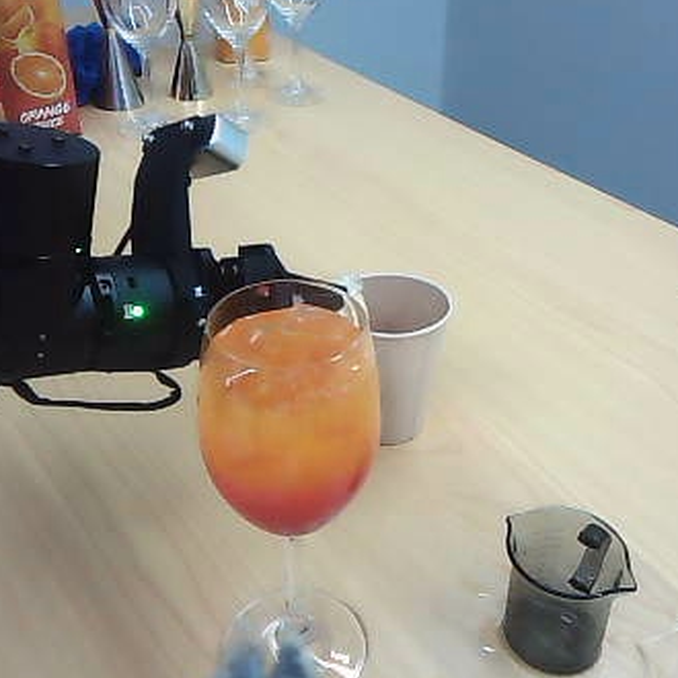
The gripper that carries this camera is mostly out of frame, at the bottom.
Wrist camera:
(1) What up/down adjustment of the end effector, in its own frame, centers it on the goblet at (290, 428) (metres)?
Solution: 0.148 down
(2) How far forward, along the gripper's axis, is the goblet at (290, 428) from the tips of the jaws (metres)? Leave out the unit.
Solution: 0.217
